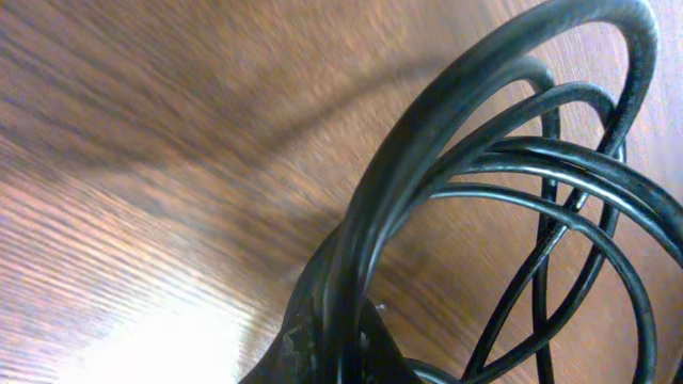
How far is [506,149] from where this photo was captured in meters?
0.10

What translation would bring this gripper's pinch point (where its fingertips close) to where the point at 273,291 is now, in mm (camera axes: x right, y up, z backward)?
(-27, -6, -45)

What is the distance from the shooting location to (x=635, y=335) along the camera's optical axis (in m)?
0.47

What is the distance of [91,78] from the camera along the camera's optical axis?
95mm

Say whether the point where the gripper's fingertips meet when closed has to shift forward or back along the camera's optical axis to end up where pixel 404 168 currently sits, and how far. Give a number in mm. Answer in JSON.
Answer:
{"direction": "back", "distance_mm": 24}

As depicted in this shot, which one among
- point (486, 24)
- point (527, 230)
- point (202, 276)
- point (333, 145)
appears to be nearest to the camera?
point (202, 276)

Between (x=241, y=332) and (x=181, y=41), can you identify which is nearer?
(x=181, y=41)

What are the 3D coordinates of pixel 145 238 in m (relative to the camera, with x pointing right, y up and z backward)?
(-0.063, -0.015, -0.110)

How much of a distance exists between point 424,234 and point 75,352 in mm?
151

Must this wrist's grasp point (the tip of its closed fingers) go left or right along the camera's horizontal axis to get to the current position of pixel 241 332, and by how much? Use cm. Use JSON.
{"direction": "left", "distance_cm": 3.8}

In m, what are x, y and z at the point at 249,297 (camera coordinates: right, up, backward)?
(-0.036, -0.041, -0.134)

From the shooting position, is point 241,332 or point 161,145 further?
point 241,332

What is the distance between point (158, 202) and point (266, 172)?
1.47 inches

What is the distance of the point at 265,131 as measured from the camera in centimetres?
12.6

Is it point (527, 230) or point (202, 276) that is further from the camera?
point (527, 230)

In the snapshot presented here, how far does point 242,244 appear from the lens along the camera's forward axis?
12.9 centimetres

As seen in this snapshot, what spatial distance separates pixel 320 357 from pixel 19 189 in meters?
0.09

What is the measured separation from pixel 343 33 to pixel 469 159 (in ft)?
0.25

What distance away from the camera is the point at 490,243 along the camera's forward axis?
22.4 cm

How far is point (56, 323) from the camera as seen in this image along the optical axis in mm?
101

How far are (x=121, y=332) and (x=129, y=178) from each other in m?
0.05

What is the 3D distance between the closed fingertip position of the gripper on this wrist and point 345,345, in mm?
20

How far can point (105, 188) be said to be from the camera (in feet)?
0.33

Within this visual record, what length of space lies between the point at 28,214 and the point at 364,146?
115 millimetres

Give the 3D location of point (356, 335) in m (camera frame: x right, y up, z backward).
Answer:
(0.003, -0.031, -0.075)

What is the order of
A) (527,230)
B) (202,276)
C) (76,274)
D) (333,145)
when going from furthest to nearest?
1. (527,230)
2. (333,145)
3. (202,276)
4. (76,274)

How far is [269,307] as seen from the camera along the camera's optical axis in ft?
0.46
